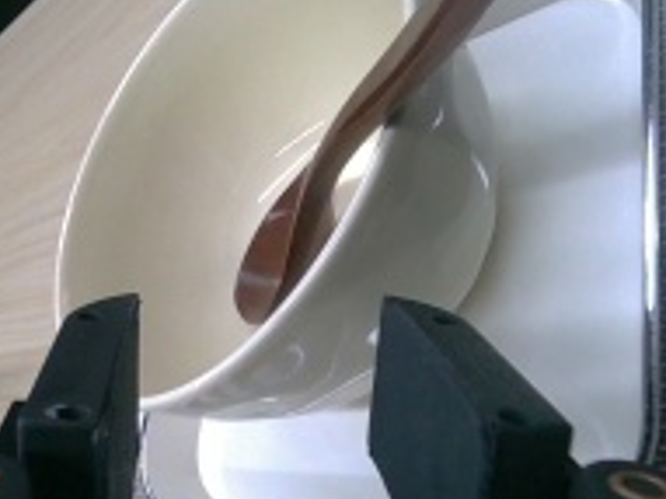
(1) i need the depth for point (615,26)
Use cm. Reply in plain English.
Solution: The distance from the camera to point (615,26) is 19.6 cm.
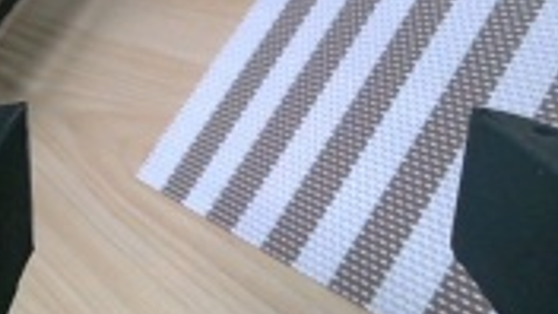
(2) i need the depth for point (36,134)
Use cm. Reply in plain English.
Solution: The distance from the camera to point (36,134) is 26.4 cm.
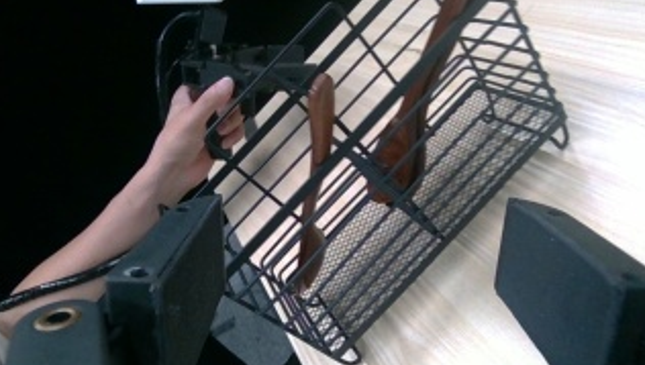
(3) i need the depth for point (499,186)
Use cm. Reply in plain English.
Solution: The distance from the camera to point (499,186) is 25.9 cm.
